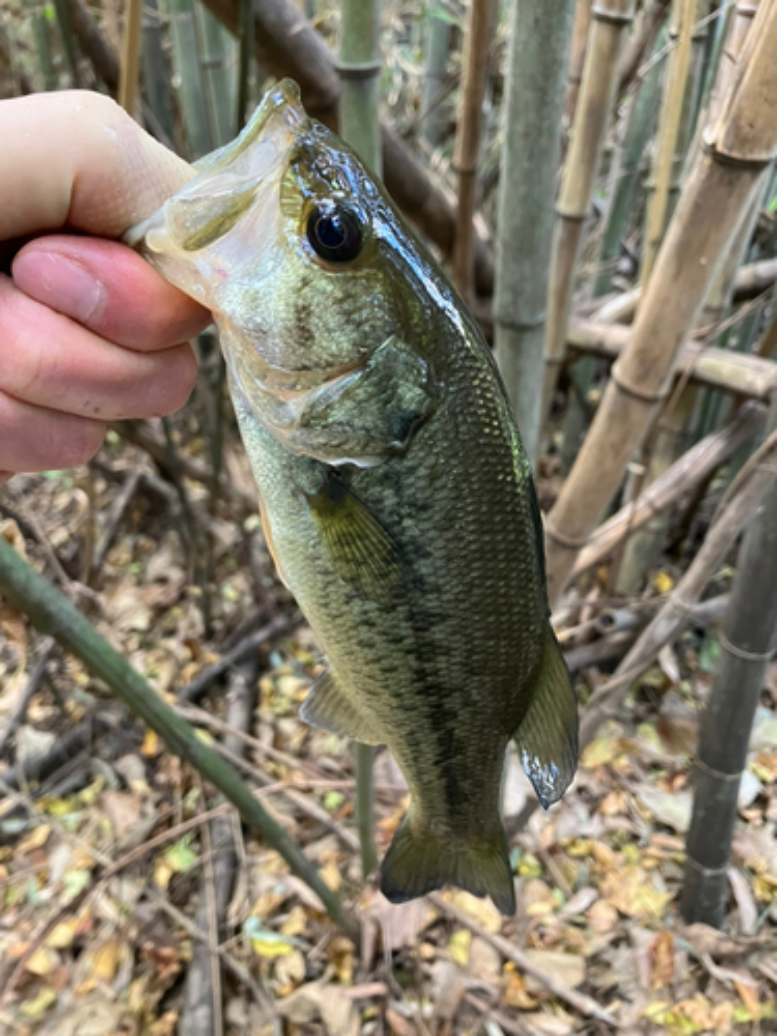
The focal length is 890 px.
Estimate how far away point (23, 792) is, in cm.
54.8
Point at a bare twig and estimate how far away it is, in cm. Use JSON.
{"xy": [525, 964], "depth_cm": 48.1}
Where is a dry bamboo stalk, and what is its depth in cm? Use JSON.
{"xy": [672, 483], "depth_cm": 54.3}
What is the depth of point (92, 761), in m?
0.577
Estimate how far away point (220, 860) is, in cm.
51.7
